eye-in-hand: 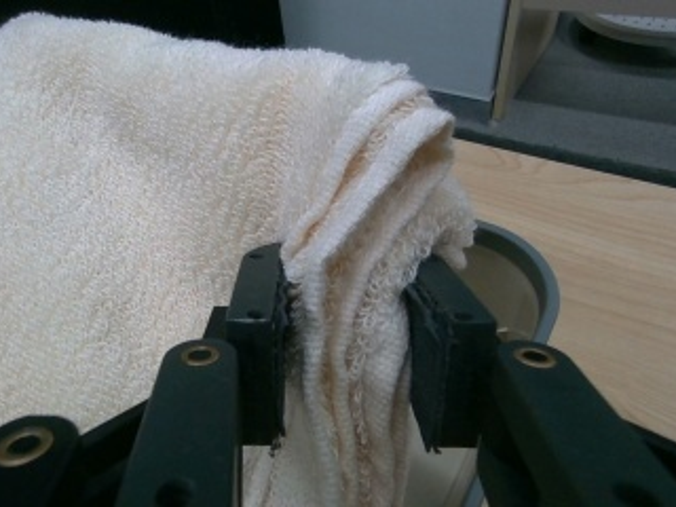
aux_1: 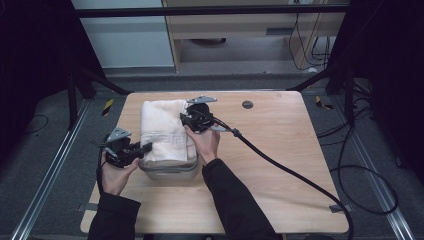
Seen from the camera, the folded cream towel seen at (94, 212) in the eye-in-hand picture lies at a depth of 13.2 cm.
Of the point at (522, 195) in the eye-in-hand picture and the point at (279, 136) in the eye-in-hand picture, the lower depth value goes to the point at (279, 136) in the eye-in-hand picture.
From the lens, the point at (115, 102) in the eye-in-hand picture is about 13.4 cm away.
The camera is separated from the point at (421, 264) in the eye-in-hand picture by 9.5 cm.
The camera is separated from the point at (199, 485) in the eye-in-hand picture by 4.7 cm.
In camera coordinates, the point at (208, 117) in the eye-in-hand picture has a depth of 11.7 cm.
